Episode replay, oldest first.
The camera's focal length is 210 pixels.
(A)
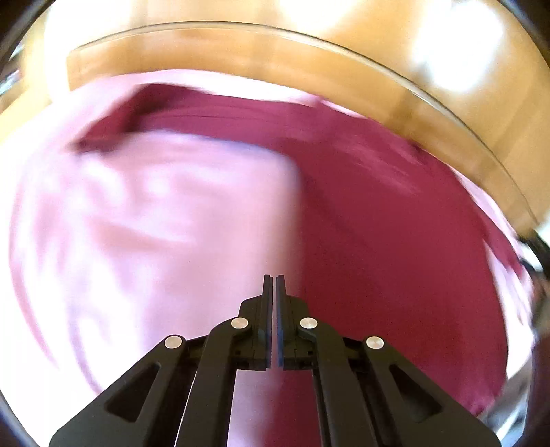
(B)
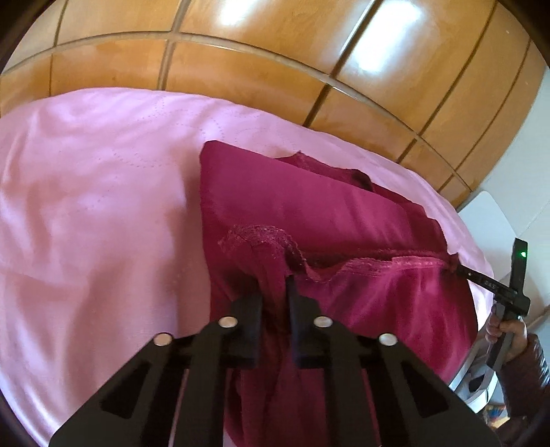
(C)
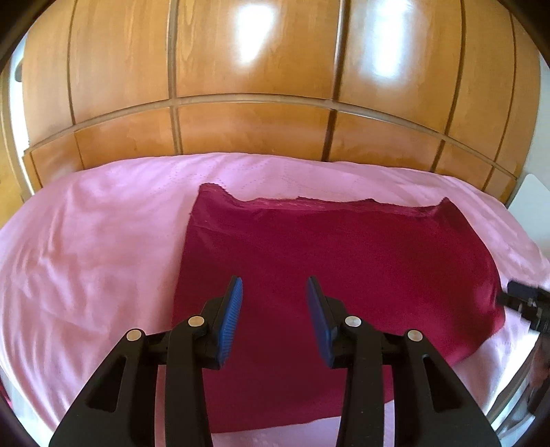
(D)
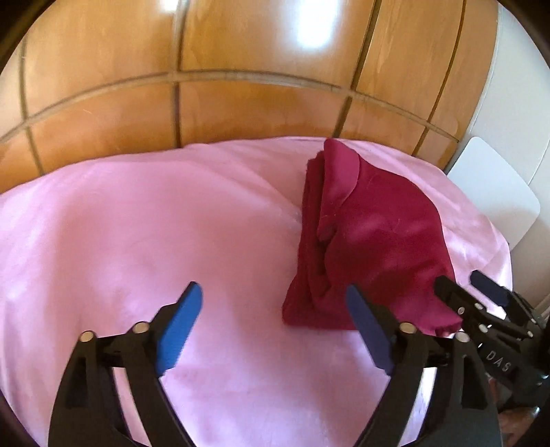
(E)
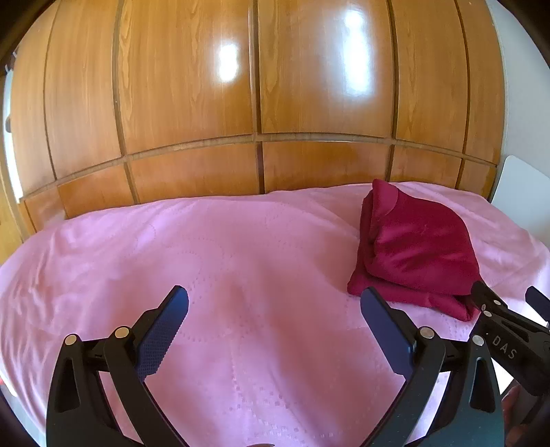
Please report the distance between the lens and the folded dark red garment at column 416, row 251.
8.8 inches from the camera.
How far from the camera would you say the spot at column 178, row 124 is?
Roughly 17.0 inches.
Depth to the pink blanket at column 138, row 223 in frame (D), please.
Looks like 7.9 inches.
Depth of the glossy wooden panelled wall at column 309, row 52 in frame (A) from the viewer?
Depth: 14.2 inches.
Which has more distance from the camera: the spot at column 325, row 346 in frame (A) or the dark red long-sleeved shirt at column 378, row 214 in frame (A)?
I'd go with the dark red long-sleeved shirt at column 378, row 214 in frame (A).
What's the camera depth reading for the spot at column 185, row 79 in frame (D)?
11.0 inches from the camera.
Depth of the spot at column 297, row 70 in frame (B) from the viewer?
Around 15.4 inches.
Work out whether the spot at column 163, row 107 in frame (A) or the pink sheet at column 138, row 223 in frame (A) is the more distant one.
The spot at column 163, row 107 in frame (A) sits farther back.
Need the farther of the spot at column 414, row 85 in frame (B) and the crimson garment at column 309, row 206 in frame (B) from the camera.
I'd go with the spot at column 414, row 85 in frame (B).
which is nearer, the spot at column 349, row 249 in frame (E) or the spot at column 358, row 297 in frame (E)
Looks like the spot at column 358, row 297 in frame (E).
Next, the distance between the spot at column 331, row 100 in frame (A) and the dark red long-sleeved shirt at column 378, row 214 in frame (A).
15.4 inches or so.
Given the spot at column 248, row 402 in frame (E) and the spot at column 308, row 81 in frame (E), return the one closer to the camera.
I'd say the spot at column 248, row 402 in frame (E).
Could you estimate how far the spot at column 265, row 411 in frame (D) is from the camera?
Roughly 4.3 inches.
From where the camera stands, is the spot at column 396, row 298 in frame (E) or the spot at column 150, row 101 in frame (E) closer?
Going with the spot at column 396, row 298 in frame (E).
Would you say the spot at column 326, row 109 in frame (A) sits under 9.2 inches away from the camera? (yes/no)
No.
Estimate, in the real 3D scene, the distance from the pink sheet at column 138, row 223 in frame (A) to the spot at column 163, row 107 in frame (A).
About 8.0 inches.
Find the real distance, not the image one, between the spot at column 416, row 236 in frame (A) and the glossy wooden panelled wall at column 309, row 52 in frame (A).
Roughly 17.6 inches in a straight line.
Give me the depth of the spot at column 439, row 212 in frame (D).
It's about 13.7 inches away.
